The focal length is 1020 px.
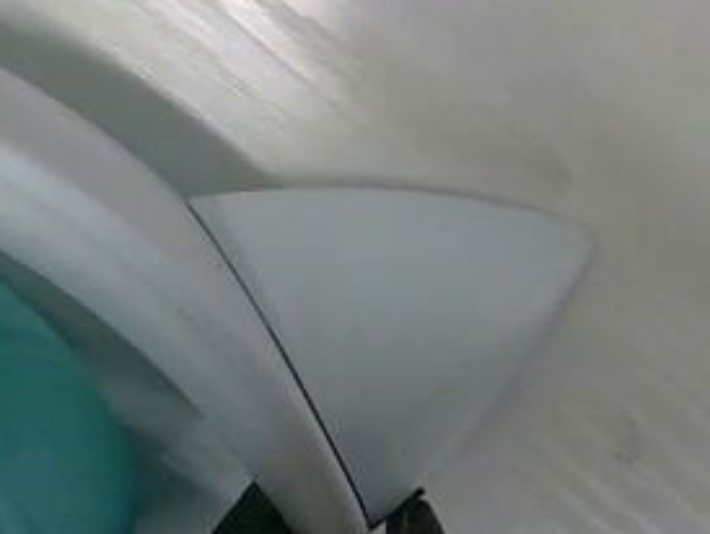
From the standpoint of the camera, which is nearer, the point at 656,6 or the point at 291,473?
the point at 291,473

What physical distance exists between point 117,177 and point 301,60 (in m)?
0.04

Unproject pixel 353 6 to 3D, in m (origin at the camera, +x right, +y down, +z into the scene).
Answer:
(0.000, -0.035, 0.143)

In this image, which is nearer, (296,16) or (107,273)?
(107,273)

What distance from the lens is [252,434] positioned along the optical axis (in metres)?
0.11

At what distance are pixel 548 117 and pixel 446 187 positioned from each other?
0.056 feet

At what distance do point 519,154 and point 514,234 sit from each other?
0.82 inches

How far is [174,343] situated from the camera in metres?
0.10

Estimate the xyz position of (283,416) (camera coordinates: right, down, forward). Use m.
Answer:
(-0.008, 0.016, 0.110)

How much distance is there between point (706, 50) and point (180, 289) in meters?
0.08

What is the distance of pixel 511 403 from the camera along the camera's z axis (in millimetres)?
154

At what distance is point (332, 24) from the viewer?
0.14m

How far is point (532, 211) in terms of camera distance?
0.15 m

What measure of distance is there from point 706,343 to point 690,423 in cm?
1.3

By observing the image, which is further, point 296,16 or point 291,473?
point 296,16

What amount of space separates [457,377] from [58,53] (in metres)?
0.07

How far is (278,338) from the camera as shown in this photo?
114 millimetres

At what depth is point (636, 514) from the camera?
0.16 m

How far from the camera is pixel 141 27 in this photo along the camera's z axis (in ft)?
0.48

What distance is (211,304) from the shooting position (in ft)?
0.34

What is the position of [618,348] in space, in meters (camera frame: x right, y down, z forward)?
(0.039, 0.012, 0.151)
